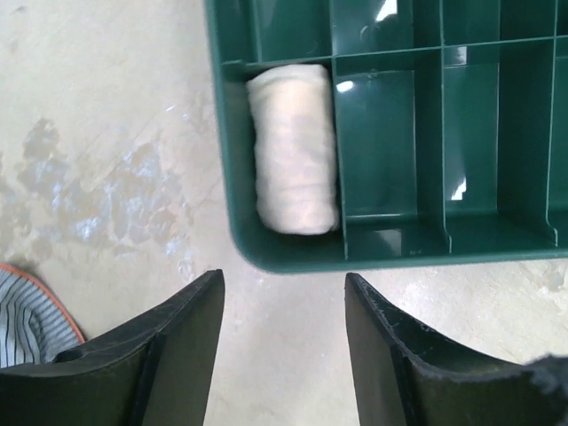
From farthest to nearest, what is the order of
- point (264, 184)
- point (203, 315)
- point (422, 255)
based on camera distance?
1. point (264, 184)
2. point (422, 255)
3. point (203, 315)

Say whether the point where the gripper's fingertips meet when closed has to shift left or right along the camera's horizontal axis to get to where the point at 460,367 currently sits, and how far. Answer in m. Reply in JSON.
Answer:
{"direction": "right", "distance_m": 0.029}

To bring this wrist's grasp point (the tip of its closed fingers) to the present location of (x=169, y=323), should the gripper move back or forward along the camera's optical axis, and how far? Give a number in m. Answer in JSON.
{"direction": "back", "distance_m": 0.056}

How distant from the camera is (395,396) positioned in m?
0.07

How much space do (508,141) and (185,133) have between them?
0.23 meters

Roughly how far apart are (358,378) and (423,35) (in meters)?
0.21

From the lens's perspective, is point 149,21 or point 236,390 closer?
point 149,21

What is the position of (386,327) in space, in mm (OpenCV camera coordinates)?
(24, 27, 88)

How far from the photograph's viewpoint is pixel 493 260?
0.21 meters

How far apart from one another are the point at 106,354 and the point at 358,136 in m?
0.24

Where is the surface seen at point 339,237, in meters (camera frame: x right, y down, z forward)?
(0.036, 0.016, 0.249)

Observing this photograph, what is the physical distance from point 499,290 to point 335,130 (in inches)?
7.43

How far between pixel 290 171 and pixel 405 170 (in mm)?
102

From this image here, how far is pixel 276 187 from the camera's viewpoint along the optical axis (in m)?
0.23

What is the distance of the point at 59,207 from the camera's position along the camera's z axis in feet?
1.04

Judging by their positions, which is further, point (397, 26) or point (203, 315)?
point (397, 26)

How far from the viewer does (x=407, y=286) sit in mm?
302

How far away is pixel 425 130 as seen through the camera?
0.26m

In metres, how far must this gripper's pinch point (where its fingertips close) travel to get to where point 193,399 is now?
0.06

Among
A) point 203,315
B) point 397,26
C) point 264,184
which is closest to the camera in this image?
point 203,315

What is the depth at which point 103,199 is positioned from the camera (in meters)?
0.31

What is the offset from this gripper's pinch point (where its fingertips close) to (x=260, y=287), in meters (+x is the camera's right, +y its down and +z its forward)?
(-0.019, 0.035, 0.166)

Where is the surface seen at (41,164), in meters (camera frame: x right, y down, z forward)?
(-0.193, -0.039, 0.313)

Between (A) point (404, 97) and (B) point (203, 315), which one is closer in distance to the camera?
(B) point (203, 315)

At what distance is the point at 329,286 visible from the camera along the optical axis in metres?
0.31

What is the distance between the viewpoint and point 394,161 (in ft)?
0.93

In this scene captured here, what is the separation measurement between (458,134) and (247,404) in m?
0.28
